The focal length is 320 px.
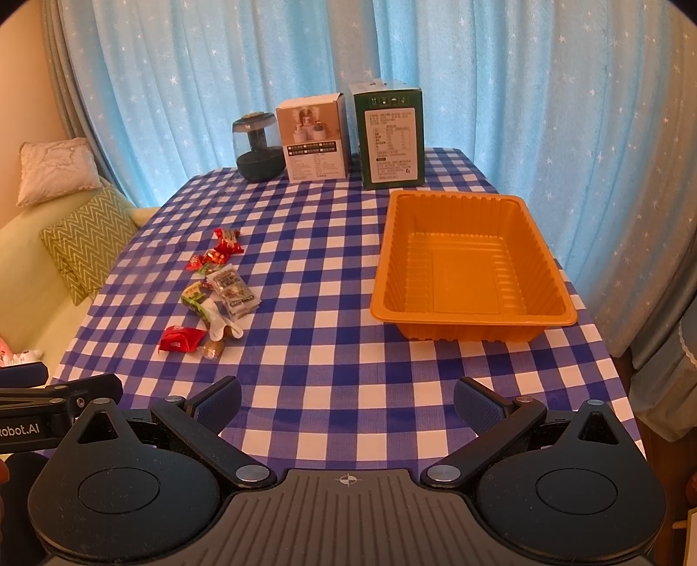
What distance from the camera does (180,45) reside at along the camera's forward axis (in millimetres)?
753

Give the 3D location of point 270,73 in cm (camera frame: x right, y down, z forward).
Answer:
(-22.9, -68.7, 79.2)

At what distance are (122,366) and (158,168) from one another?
118.8cm

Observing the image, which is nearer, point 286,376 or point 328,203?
point 286,376

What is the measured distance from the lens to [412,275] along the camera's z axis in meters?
0.44

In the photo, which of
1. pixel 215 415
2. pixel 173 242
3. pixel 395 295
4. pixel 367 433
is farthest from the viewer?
pixel 173 242

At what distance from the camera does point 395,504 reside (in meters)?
0.05

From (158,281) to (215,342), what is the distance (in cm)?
22.9

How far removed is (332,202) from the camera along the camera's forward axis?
612 mm

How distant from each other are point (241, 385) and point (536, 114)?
93.5 cm

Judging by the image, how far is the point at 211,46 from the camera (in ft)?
2.46

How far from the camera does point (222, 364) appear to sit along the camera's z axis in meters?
0.37

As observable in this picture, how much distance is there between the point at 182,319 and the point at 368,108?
475 mm

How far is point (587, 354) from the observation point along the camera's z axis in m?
0.31

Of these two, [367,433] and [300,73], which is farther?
[300,73]

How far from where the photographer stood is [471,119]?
0.75 m

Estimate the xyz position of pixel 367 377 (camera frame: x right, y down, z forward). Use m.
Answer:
(0.022, 0.080, 0.337)

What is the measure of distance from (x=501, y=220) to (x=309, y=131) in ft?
1.42

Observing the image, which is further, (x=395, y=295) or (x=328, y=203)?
(x=328, y=203)

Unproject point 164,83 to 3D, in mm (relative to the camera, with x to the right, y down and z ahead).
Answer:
(-663, -794, 856)

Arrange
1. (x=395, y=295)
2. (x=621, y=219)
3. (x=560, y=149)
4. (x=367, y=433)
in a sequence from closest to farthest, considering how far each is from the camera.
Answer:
(x=367, y=433), (x=395, y=295), (x=560, y=149), (x=621, y=219)

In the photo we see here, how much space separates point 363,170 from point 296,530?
2.094 ft

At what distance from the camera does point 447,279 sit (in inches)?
16.90
